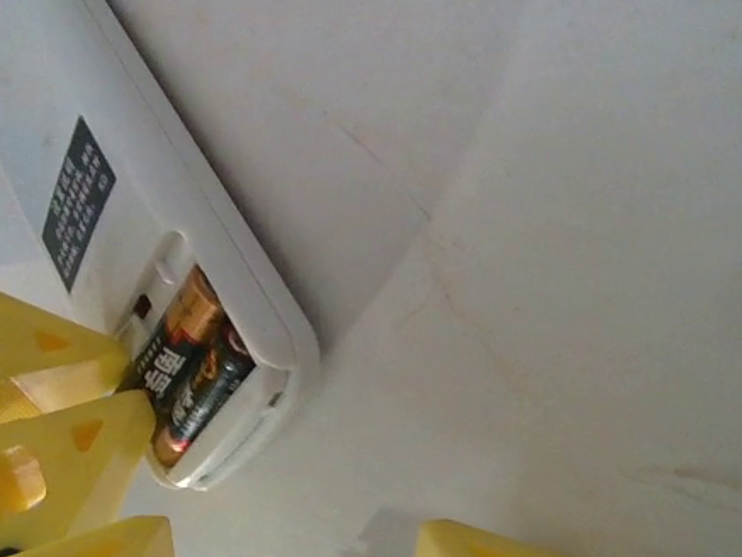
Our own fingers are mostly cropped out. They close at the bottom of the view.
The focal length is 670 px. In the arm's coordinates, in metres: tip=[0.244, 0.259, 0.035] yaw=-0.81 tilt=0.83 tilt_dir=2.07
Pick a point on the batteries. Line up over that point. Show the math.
Batteries: pixel (189, 365)
Going straight down, the gripper lands at: (406, 484)
Gap right in the image ≈ -0.036 m
Gap up in the image ≈ 0.015 m
Image right, in the arm's axes = (cos(yaw), sin(yaw)) = (cos(-0.81), sin(-0.81)) = (0.689, -0.724)
Image up, in the arm's axes = (-sin(yaw), cos(yaw)) = (0.724, 0.689)
Move = gap right · image right + gap up · image up = -0.036 · (0.689, -0.724) + 0.015 · (0.724, 0.689) = (-0.014, 0.036) m
Target = tip + move = (0.244, 0.259) + (-0.014, 0.036) = (0.230, 0.295) m
Distance to move = √((-0.014)² + 0.036²) = 0.039 m
Already lined up (within 0.02 m)? 0.039 ≥ 0.02, so no
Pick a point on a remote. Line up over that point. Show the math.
Remote: pixel (2, 89)
Going straight down, the gripper lands at: (406, 484)
Gap right in the image ≈ -0.106 m
Gap up in the image ≈ 0.065 m
Image right, in the arm's axes = (cos(yaw), sin(yaw)) = (cos(-0.81), sin(-0.81)) = (0.689, -0.724)
Image up, in the arm's axes = (-sin(yaw), cos(yaw)) = (0.724, 0.689)
Move = gap right · image right + gap up · image up = -0.106 · (0.689, -0.724) + 0.065 · (0.724, 0.689) = (-0.026, 0.122) m
Target = tip + move = (0.244, 0.259) + (-0.026, 0.122) = (0.218, 0.381) m
Distance to move = √((-0.026)² + 0.122²) = 0.125 m
Already lined up (within 0.02 m)? 0.125 ≥ 0.02, so no
